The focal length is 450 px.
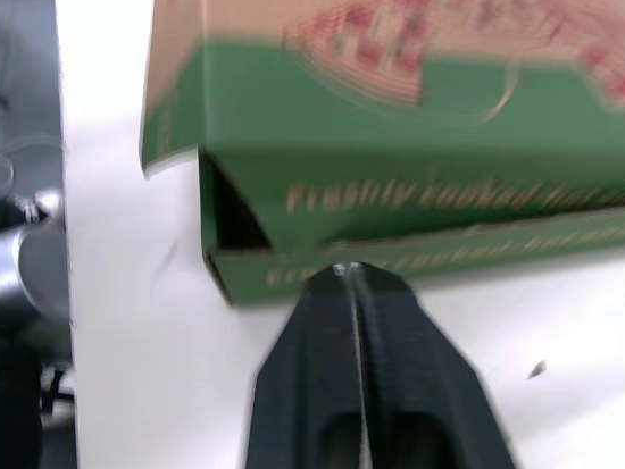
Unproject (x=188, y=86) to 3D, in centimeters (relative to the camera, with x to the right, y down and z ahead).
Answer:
(-3.5, -4.1, 12.4)

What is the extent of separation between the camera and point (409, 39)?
0.148m

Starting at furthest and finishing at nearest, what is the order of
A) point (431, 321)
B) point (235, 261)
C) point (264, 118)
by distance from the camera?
point (235, 261) → point (264, 118) → point (431, 321)

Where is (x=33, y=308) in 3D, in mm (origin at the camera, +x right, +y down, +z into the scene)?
(-206, 55, 327)

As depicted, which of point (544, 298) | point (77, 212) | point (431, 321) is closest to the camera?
point (431, 321)

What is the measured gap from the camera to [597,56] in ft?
0.548

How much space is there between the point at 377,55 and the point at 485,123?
40 mm

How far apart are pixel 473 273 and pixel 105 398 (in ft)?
0.515

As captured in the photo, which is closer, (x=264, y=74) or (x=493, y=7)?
(x=264, y=74)

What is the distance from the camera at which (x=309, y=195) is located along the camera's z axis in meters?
0.125

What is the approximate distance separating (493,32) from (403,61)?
4.8 cm

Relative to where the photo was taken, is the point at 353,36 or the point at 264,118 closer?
the point at 264,118

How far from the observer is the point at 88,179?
0.243 meters

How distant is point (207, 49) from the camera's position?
12.4 centimetres

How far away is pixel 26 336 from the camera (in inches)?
13.17

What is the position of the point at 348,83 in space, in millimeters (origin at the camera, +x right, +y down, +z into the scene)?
(10, -44, 128)

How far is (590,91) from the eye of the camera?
152mm

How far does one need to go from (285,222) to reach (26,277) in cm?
28.4

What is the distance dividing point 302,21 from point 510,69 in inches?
2.84

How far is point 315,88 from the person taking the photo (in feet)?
0.407

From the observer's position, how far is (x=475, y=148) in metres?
0.123

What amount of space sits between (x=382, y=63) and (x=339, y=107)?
0.028 m
